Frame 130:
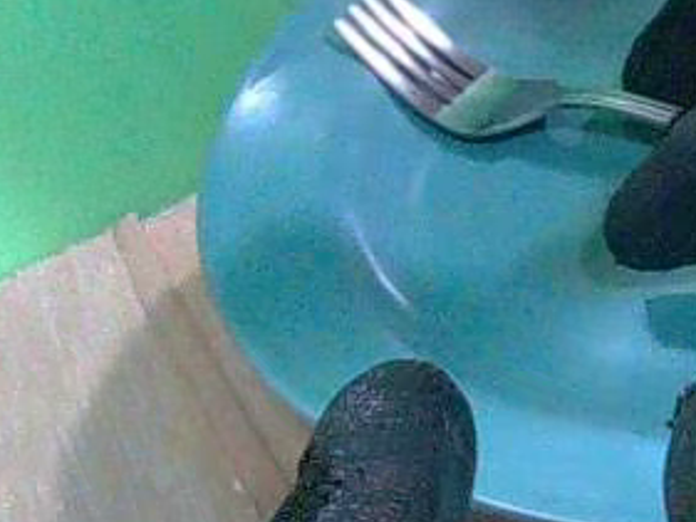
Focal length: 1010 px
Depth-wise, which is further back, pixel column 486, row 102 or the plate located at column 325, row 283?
pixel column 486, row 102
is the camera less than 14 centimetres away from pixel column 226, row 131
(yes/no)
no
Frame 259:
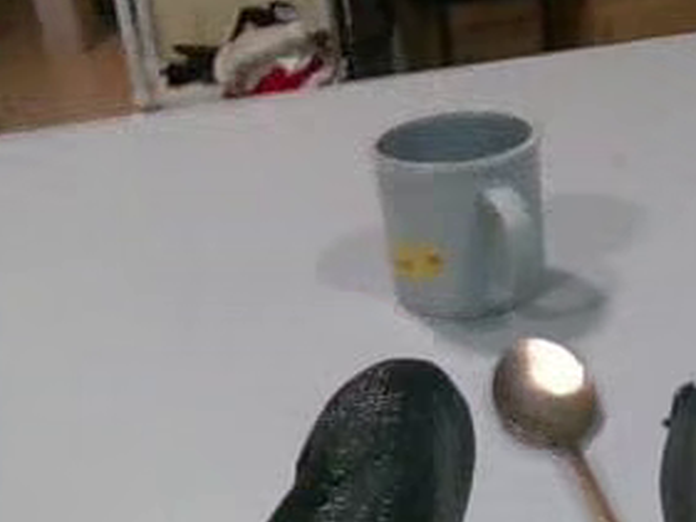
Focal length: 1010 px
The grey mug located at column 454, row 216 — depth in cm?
44.0 centimetres
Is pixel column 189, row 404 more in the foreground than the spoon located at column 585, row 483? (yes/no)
no
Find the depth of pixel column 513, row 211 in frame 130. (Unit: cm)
23.0 centimetres
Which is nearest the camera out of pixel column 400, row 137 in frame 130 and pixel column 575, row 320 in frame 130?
pixel column 575, row 320 in frame 130
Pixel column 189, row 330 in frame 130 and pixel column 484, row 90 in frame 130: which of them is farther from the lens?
pixel column 189, row 330 in frame 130
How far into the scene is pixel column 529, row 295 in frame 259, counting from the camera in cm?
47.3 centimetres
